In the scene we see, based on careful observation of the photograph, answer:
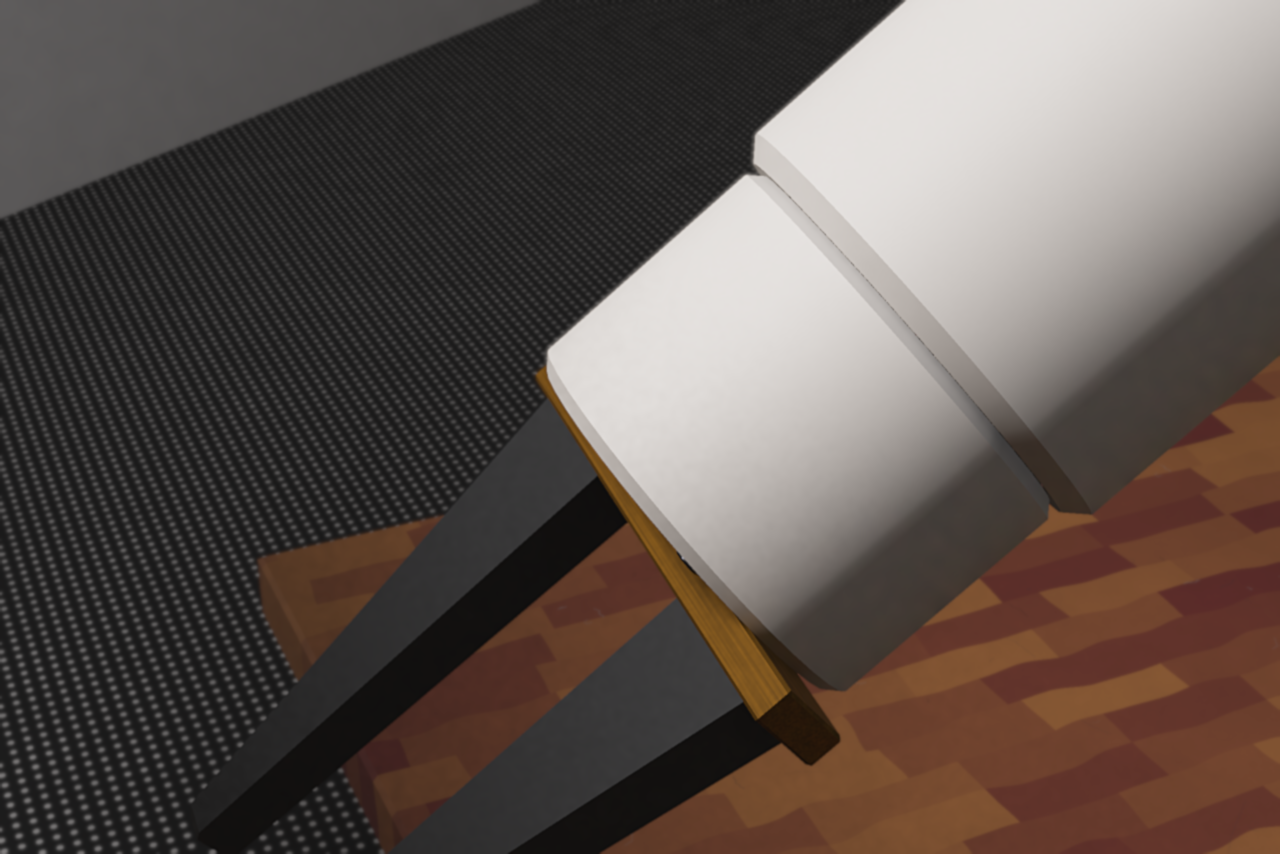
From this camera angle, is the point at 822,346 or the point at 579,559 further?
the point at 579,559

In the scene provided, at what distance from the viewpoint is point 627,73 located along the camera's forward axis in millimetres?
3083

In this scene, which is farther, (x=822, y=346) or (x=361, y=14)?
(x=361, y=14)

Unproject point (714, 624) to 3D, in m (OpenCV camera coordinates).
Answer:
(0.010, 0.026, 0.269)

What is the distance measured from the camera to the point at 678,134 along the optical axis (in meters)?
2.864

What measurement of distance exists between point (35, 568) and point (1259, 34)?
1779 millimetres

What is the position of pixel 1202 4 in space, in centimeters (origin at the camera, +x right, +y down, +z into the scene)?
(7.0, -5.3, 25.0)

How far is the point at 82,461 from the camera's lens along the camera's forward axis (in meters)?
2.067

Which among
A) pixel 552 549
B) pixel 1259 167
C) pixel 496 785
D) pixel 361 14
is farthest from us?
pixel 361 14

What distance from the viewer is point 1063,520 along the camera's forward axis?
2.752 feet

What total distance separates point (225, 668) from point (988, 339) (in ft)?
5.177

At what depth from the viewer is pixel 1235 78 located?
0.249 m

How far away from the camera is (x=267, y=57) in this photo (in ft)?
9.529

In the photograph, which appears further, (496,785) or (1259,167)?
(496,785)

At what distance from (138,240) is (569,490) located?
233.5cm

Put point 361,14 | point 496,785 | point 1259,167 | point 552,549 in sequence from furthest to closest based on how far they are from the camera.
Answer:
1. point 361,14
2. point 552,549
3. point 496,785
4. point 1259,167

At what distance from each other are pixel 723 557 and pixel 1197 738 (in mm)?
499

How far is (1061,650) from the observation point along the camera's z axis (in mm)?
759

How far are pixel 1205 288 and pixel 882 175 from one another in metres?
0.043

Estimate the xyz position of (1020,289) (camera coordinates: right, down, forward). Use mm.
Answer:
(48, -17, 253)

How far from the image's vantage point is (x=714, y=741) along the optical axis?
26.4 centimetres

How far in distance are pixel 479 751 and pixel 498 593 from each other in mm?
409

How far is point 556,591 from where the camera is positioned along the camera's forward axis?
792 millimetres
